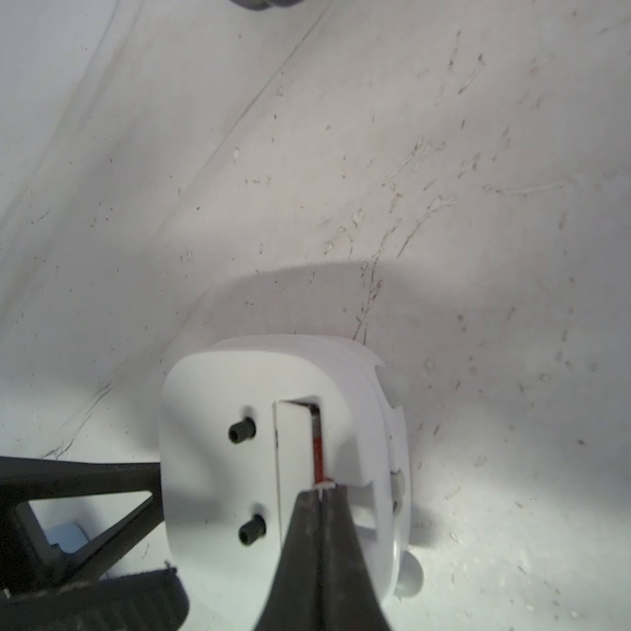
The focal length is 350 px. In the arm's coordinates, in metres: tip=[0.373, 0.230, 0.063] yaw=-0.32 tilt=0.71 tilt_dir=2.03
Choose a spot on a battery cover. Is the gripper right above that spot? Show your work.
Battery cover: pixel (294, 448)
Going straight down, the gripper lands at: (381, 454)
Offset right in the image ≈ -0.012 m
Offset up in the image ≈ 0.011 m
Image right, in the arm's axes = (cos(yaw), sin(yaw)) = (cos(-0.32), sin(-0.32)) = (0.949, -0.315)
Image up, in the arm's axes = (-sin(yaw), cos(yaw)) = (0.315, 0.949)
Move = offset right × image right + offset up × image up = -0.012 × (0.949, -0.315) + 0.011 × (0.315, 0.949) = (-0.008, 0.014) m
New position = tip + move = (0.373, 0.230) + (-0.008, 0.014) = (0.365, 0.244) m
Length of the move = √((-0.008)² + 0.014²) = 0.016 m
Lined up (within 0.02 m)? 0.016 < 0.02, so yes
